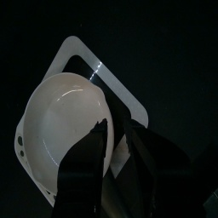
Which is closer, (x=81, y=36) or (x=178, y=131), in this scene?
(x=178, y=131)

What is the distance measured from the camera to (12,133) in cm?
25.7

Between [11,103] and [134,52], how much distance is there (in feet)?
0.806

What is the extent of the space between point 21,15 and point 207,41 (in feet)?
1.101

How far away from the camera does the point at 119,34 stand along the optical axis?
0.741 feet

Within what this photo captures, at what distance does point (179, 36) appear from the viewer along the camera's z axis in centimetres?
20.8

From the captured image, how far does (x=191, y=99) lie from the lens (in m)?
0.202

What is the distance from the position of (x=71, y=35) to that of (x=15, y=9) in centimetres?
13.4

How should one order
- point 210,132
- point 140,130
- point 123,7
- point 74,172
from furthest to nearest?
point 123,7, point 210,132, point 140,130, point 74,172

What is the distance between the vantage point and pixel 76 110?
0.215 metres

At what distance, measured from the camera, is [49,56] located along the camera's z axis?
249mm

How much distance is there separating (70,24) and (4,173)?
0.248 metres

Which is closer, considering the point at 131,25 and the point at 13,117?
the point at 131,25

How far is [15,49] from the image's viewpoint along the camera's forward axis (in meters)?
0.263

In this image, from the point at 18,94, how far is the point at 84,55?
0.144 meters

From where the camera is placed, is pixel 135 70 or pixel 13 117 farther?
pixel 13 117

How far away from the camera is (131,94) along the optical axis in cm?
21.5

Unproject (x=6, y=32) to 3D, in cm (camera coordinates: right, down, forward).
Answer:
(-21.0, -11.5, 26.9)

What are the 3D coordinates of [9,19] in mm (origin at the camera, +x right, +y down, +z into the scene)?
(-203, -136, 269)

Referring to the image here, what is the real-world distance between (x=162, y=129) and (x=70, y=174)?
17.1 cm

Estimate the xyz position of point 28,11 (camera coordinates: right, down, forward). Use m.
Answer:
(-0.161, -0.144, 0.262)

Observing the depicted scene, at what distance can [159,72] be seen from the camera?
0.695 ft

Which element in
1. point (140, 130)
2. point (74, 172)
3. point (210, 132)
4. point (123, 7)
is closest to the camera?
point (74, 172)
